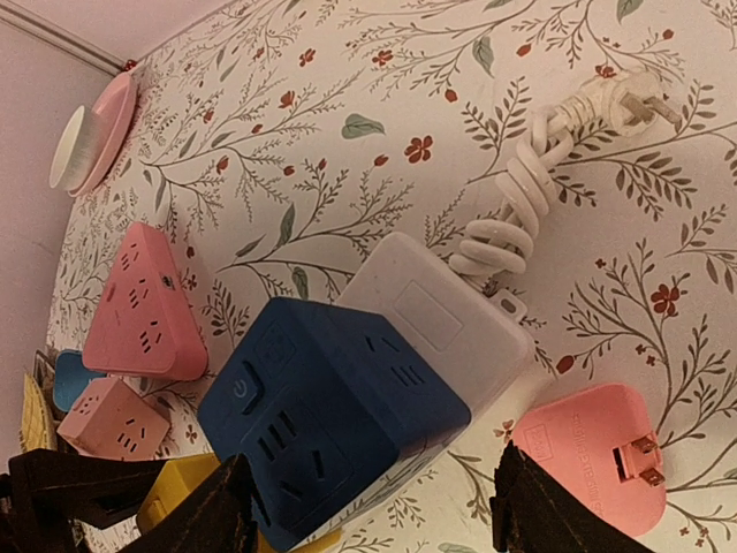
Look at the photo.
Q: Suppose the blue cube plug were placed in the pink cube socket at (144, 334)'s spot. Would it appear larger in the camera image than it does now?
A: no
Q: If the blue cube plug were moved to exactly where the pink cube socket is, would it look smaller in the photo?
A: yes
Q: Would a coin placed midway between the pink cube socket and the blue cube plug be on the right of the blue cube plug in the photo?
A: no
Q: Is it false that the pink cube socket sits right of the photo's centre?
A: yes
